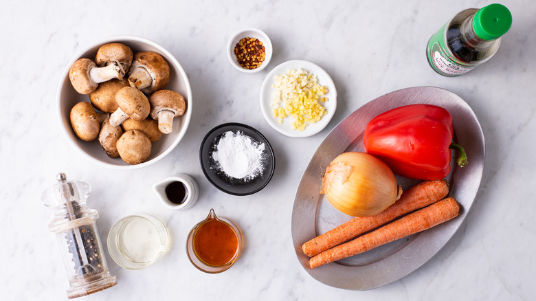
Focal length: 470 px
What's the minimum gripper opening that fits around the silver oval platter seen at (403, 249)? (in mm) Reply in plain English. Measured across, the silver oval platter seen at (403, 249) comes to 204mm.
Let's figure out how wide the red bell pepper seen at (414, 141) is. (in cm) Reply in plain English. Side to side, the width of the red bell pepper seen at (414, 141) is about 8.8cm.
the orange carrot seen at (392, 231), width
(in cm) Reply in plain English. Width-wise, the orange carrot seen at (392, 231) comes in at 2.2cm.
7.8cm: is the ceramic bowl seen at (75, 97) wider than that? yes
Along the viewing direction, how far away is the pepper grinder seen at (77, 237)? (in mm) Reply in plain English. The estimated depth of the pepper grinder seen at (77, 237) from the camera is 614mm.
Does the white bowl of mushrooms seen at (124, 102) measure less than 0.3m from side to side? yes
